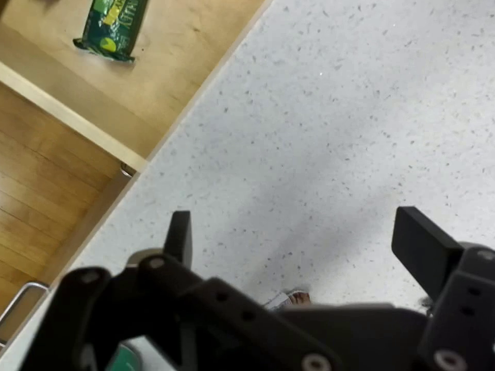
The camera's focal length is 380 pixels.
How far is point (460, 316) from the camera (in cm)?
8.0
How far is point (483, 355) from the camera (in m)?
0.070
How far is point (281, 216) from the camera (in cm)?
26.2
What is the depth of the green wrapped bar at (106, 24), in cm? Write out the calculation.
True size ≈ 4.5 cm
Endpoints: (86, 20), (139, 32)
Size in the image = √((139 - 86)² + (32 - 20)²) = 54 px
Depth = focal length × true size / size in the image = 380 × 4.5 / 54 = 31.7 cm
